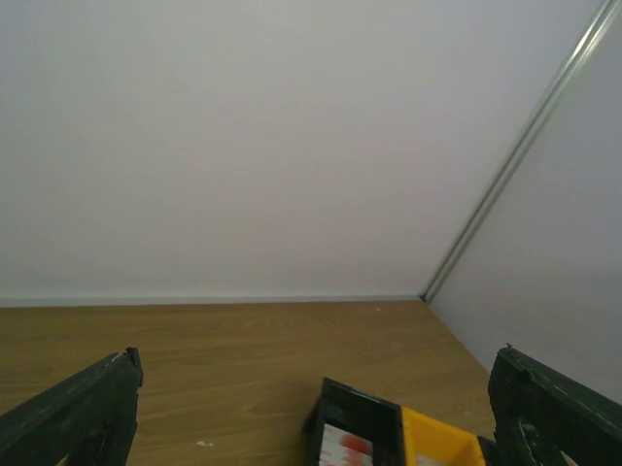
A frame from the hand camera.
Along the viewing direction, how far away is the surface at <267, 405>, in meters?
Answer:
~0.558 m
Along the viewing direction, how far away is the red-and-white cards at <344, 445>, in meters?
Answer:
~0.532 m
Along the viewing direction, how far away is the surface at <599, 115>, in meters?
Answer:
~0.729 m
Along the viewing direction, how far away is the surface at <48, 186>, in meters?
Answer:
~0.490 m
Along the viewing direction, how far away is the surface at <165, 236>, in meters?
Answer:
~0.604 m
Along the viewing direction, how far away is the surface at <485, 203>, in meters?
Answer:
~0.901 m
